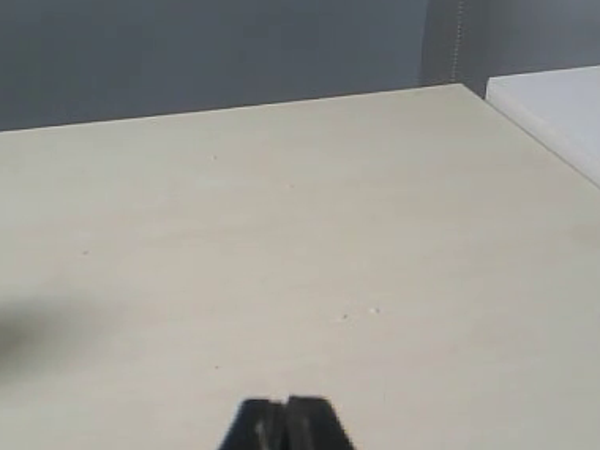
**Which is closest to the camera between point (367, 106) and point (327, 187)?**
Point (327, 187)

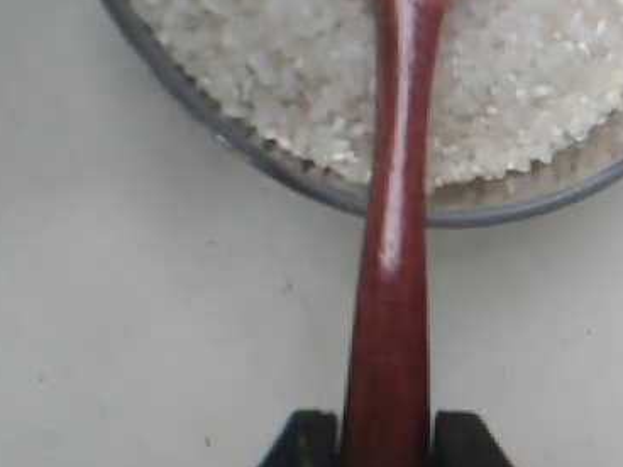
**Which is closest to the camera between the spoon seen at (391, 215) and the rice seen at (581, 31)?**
The spoon

